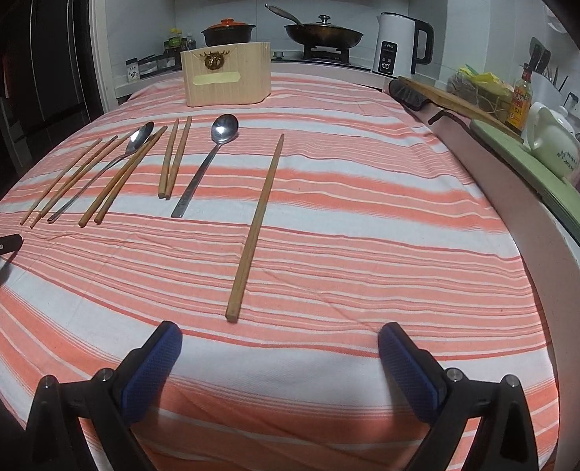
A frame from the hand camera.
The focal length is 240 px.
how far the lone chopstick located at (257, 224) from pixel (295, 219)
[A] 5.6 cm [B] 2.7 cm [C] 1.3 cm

B

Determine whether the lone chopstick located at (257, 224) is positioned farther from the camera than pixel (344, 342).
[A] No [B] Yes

B

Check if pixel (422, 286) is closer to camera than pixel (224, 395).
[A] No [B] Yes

A

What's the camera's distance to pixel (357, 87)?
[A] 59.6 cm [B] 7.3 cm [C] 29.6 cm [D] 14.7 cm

A

